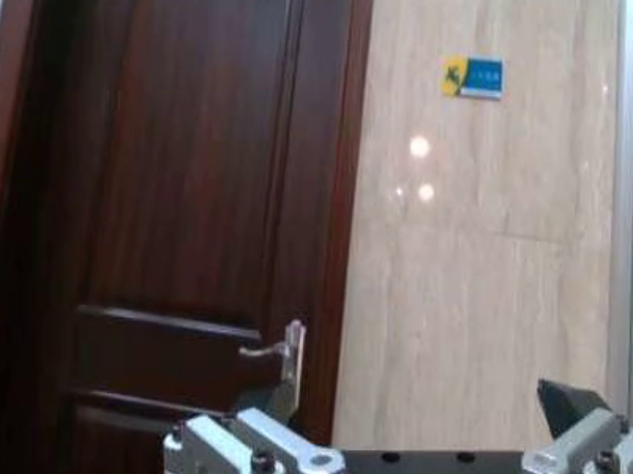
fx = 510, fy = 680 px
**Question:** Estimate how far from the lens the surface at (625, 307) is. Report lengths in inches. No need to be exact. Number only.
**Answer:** 33

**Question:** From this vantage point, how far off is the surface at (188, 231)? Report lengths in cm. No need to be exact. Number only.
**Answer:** 115

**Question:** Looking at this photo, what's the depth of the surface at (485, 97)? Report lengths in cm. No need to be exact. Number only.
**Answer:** 97

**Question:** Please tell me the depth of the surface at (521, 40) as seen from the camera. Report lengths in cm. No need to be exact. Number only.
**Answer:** 97

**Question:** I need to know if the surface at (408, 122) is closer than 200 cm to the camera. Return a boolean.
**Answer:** True

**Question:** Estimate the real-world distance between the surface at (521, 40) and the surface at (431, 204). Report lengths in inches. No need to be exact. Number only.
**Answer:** 12

